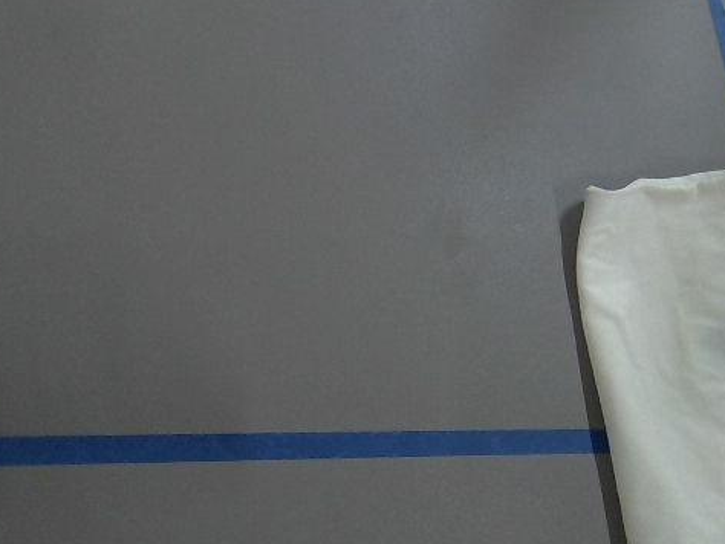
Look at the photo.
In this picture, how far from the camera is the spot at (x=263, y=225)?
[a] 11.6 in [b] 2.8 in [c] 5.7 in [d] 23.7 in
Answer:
[a] 11.6 in
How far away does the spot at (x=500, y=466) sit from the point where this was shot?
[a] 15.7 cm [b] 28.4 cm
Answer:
[b] 28.4 cm
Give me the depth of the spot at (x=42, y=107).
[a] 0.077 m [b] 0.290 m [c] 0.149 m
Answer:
[b] 0.290 m
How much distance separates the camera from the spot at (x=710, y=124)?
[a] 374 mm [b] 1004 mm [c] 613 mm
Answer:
[a] 374 mm
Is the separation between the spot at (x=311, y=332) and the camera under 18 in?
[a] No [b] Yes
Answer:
[b] Yes
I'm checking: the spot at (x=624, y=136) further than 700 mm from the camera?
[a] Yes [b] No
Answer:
[b] No
